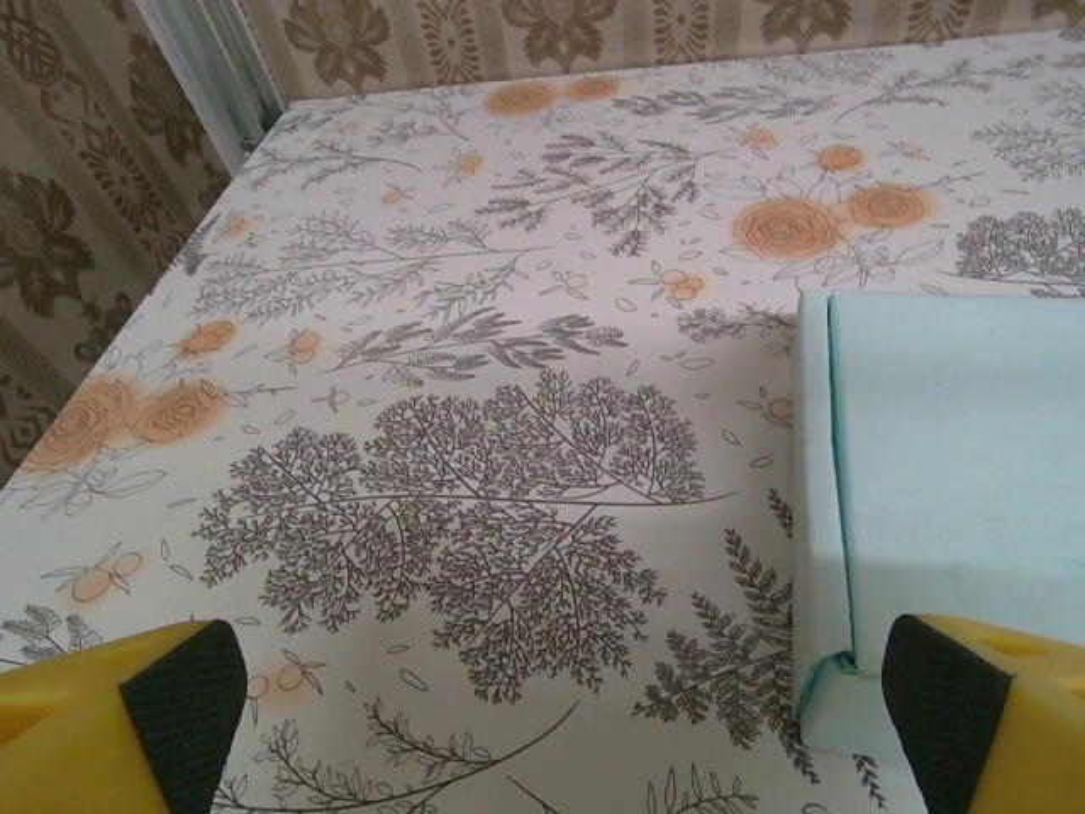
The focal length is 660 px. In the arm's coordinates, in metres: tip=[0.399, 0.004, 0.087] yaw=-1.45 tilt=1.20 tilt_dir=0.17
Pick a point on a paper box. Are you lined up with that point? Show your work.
Paper box: at (940, 406)
Spot straight below the gripper: (601, 779)
Error right in the image ≈ 0.082 m
Error up in the image ≈ 0.061 m
Image right, in the arm's axes = (cos(yaw), sin(yaw)) = (cos(-1.45), sin(-1.45)) = (0.121, -0.993)
Image up, in the arm's axes = (-sin(yaw), cos(yaw)) = (0.993, 0.121)
Move = error right × image right + error up × image up = 0.082 × (0.121, -0.993) + 0.061 × (0.993, 0.121) = (0.070, -0.074) m
Goal = tip + move = (0.399, 0.004) + (0.070, -0.074) = (0.469, -0.070) m
Distance to move = √(0.070² + (-0.074)²) = 0.102 m
Lined up (within 0.02 m)? 0.102 ≥ 0.02, so no
